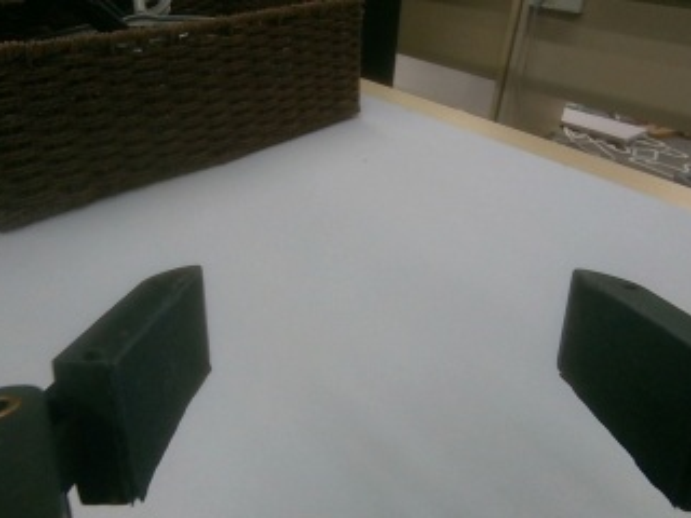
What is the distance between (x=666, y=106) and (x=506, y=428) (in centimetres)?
146.4

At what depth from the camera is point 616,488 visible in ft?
0.665

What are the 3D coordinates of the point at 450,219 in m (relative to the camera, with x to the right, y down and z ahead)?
(0.082, -0.031, 0.371)

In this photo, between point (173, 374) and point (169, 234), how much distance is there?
285 mm

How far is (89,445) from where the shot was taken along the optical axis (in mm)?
67

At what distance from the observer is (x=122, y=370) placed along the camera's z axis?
66 mm

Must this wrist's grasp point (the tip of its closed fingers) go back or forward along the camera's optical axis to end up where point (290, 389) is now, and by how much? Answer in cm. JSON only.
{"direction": "forward", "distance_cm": 12.7}

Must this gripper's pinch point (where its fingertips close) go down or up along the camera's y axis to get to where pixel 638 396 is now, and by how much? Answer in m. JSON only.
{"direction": "down", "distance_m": 0.017}

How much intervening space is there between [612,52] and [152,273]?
151.9 cm

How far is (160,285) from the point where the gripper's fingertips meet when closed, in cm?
4.9

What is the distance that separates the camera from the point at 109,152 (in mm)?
365

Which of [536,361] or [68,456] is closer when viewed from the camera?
[68,456]

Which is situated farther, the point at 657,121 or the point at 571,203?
the point at 657,121

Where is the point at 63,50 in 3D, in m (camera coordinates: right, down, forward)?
(-0.193, -0.143, 0.317)

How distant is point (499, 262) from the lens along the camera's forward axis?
1.081 feet

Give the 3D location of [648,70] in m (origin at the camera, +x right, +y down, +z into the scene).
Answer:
(0.850, -0.530, 1.315)

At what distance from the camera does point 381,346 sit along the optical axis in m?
0.264

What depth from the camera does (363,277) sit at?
12.27 inches

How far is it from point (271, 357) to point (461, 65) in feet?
5.642

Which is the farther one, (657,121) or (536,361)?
(657,121)

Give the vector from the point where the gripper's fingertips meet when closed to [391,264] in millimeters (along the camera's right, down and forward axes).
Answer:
(24, -3, 211)

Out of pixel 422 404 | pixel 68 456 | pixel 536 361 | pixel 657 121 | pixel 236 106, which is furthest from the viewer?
pixel 657 121

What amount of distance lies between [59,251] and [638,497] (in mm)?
365

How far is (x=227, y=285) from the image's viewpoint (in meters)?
0.301

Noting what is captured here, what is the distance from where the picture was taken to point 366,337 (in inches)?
10.61

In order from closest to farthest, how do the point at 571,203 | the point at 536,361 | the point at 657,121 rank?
the point at 536,361 < the point at 571,203 < the point at 657,121

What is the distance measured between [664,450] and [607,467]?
6.41 inches
